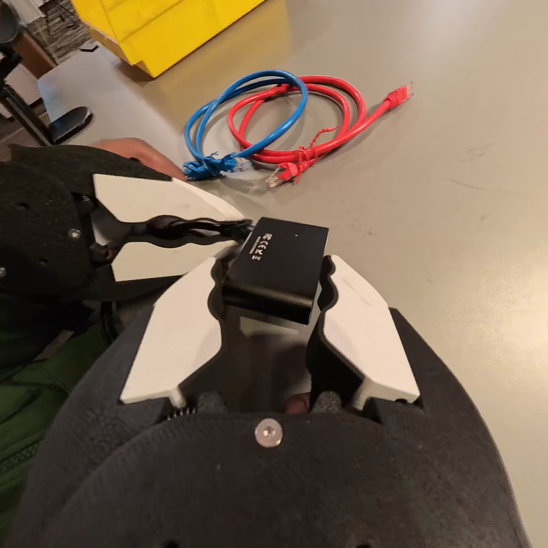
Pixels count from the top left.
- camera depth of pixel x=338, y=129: 229 mm.
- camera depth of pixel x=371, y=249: 173 mm.
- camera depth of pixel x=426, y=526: 38 mm.
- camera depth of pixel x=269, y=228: 155 mm.
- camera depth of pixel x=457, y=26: 250 mm.
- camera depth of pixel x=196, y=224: 180 mm.
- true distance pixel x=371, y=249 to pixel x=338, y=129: 138 mm.
